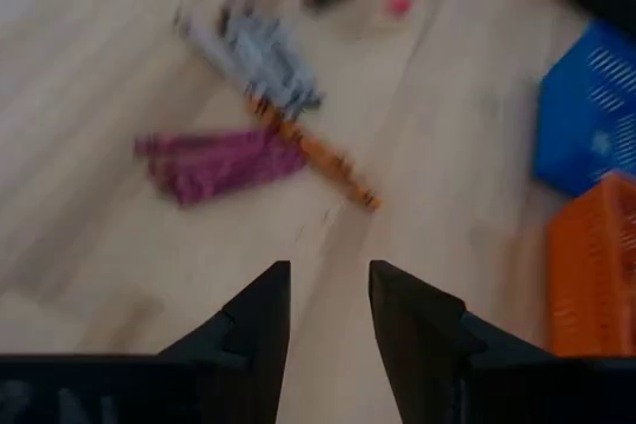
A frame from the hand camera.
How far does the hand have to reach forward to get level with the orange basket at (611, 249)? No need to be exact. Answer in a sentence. Depth-wise, along the approach, the orange basket lies in front of the fingers by 125 millimeters.
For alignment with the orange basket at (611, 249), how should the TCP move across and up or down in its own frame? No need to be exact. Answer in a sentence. Aligning the claw with the orange basket at (611, 249) in the tool frame takes 188 millimeters right and 47 millimeters down.
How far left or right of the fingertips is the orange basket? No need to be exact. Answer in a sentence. The sideways correction needed to align the end effector with the orange basket is 188 millimeters right.
